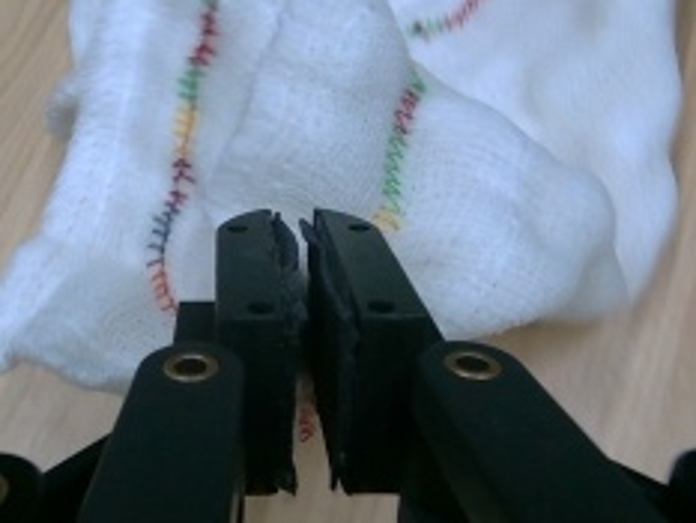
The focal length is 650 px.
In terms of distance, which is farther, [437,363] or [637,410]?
[637,410]

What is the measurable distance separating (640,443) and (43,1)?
0.223 metres

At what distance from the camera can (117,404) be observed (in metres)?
0.151

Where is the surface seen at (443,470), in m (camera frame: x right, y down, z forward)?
(0.010, 0.022, 0.069)

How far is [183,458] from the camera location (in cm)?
5.9

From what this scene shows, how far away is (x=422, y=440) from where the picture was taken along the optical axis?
3.17 inches

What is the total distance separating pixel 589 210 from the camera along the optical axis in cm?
13.5

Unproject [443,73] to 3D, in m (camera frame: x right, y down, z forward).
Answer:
(0.025, -0.052, 0.188)

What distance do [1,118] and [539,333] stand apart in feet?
0.551

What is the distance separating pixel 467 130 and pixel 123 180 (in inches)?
2.86

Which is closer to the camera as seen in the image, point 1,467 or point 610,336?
point 1,467

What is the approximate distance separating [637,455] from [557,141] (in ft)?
0.260

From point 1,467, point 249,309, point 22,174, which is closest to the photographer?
point 1,467

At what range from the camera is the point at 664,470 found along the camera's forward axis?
148 millimetres

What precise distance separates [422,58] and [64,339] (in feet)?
0.424

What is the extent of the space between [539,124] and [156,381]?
0.141m

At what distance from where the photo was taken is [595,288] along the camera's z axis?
0.156 meters

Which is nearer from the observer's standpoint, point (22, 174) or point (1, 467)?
point (1, 467)

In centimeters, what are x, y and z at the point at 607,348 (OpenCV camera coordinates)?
(5.9, 2.0, 16.1)

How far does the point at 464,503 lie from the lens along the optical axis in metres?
0.065

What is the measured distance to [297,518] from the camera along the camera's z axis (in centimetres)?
14.0

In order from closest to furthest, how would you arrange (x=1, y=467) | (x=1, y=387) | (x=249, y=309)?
(x=1, y=467)
(x=249, y=309)
(x=1, y=387)

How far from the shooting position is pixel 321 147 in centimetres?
12.2
